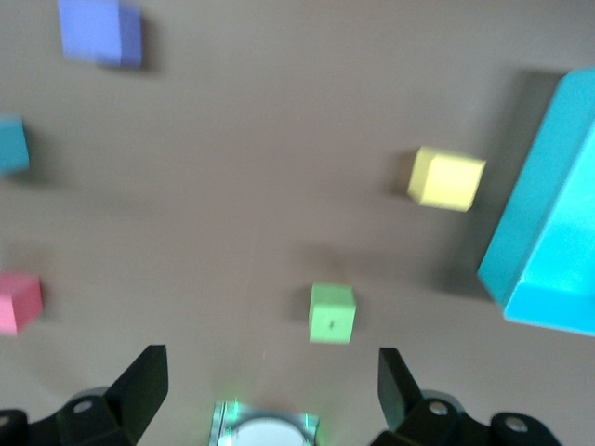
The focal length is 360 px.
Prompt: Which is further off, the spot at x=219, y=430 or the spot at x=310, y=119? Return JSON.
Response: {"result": "spot at x=219, y=430"}

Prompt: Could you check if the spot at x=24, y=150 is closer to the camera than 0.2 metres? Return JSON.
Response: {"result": false}

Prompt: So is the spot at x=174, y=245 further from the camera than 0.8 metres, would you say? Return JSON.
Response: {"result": false}

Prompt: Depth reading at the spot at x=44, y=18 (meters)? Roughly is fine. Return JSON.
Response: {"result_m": 0.43}

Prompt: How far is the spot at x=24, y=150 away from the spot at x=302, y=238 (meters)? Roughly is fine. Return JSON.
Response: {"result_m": 0.40}

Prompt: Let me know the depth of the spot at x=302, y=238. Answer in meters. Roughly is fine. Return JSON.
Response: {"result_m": 0.53}

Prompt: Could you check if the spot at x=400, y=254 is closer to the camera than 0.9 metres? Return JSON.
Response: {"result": true}

